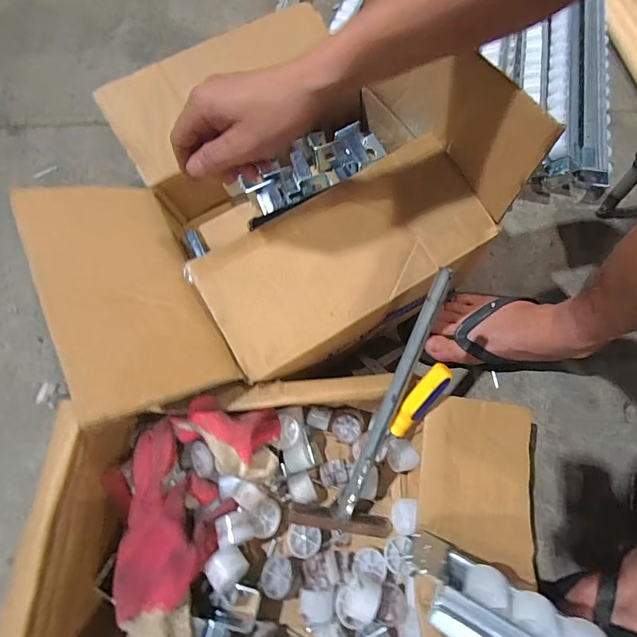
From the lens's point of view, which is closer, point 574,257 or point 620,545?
point 620,545

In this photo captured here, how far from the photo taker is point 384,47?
26.4 cm

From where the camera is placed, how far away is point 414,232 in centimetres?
41.9

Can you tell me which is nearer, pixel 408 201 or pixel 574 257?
pixel 408 201

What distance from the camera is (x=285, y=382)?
42.1cm

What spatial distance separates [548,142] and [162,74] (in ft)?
1.520

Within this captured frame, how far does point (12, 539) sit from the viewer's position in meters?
0.494

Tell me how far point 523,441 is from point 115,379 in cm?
40.6

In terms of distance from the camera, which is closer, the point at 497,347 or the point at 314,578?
the point at 314,578

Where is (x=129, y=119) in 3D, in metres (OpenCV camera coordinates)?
(-0.237, -0.253, 0.497)

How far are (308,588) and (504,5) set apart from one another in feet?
1.762

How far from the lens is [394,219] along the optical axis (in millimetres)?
422

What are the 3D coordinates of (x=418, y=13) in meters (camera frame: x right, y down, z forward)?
(0.069, -0.211, 0.251)

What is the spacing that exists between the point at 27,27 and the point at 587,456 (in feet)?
4.435

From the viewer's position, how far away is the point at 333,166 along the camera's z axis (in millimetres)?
547

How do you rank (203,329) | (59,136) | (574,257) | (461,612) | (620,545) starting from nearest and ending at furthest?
(461,612), (203,329), (620,545), (574,257), (59,136)

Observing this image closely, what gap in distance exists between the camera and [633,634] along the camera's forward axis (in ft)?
1.276

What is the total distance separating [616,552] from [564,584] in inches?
3.12

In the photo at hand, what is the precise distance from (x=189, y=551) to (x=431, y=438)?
0.256 meters

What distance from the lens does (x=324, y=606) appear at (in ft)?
1.366

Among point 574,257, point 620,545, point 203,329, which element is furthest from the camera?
point 574,257

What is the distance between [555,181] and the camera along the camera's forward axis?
1.920 feet

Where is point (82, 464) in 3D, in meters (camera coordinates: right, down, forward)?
(-0.234, 0.143, 0.434)
